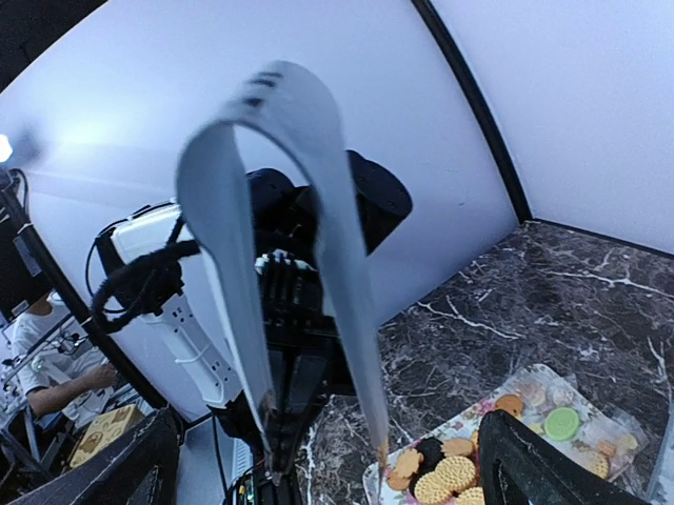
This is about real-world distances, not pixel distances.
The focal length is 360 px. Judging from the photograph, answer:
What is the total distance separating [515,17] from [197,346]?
30.17 inches

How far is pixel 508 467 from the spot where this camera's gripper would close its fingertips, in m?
0.052

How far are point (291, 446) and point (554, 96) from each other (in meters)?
0.685

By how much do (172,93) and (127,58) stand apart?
13.3 cm

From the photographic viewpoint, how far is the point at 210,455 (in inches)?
25.43

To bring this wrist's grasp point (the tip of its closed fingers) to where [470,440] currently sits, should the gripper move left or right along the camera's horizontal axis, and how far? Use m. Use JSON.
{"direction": "right", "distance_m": 0.183}

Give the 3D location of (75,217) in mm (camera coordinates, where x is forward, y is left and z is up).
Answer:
(639, 536, 77)

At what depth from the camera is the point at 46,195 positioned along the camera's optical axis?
2.013 feet

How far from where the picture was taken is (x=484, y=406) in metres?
0.431

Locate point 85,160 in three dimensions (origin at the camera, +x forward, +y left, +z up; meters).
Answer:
(0.619, 0.502, 0.193)

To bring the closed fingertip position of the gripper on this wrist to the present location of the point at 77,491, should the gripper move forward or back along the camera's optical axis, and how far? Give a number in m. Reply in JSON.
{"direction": "back", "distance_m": 0.043}

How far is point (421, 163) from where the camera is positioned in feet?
2.501

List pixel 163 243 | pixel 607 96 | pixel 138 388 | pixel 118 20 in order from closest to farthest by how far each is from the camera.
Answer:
pixel 163 243 → pixel 607 96 → pixel 118 20 → pixel 138 388

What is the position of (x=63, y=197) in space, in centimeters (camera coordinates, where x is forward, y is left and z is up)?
(62.4, 56.2, 12.0)

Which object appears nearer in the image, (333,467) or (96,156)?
(333,467)

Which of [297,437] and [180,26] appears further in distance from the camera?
[180,26]

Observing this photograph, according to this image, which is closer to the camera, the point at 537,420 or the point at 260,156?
the point at 537,420

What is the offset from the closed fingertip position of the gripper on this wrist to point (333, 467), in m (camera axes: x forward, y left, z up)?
(0.392, -0.009, -0.275)

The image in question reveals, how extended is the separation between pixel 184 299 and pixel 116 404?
944 mm

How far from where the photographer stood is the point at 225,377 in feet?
1.713

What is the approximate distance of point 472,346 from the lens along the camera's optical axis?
22.02 inches

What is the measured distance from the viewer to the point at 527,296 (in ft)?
1.894

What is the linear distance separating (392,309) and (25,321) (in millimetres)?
1332

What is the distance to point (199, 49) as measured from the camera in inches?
24.34

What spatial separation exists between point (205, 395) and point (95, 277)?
14.74 inches

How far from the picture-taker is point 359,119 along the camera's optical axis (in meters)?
0.716

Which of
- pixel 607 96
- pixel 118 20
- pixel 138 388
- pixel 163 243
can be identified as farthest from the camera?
pixel 138 388
